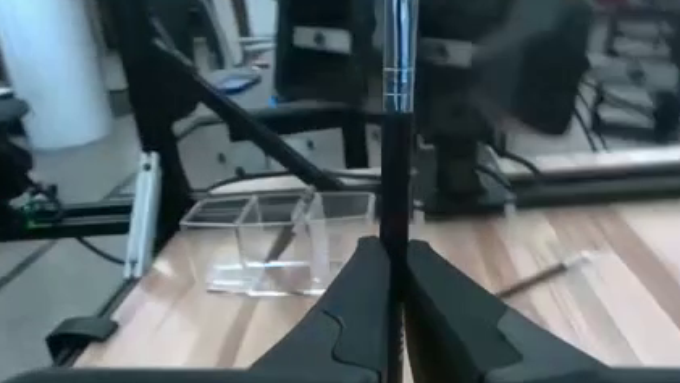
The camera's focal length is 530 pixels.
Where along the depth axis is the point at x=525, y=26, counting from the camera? 20.8 cm from the camera.
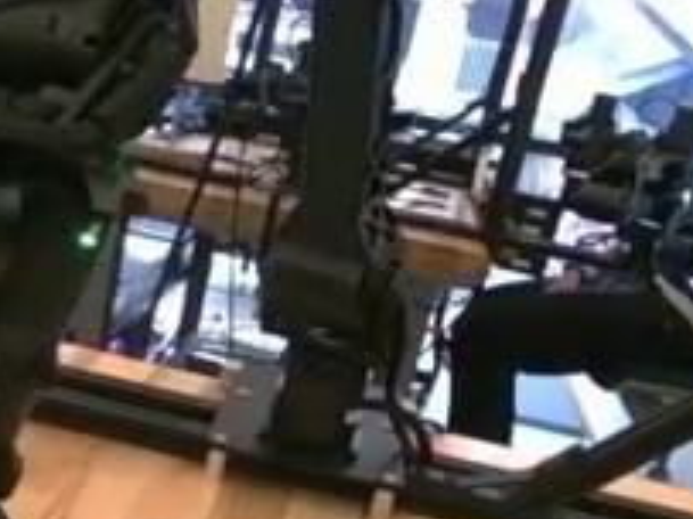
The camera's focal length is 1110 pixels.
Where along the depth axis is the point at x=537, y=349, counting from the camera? 231.5 cm from the camera.
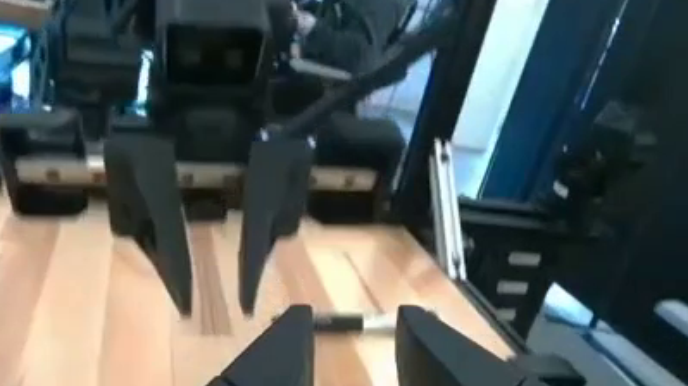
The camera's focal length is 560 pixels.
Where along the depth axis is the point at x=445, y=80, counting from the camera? 59.7 cm from the camera.
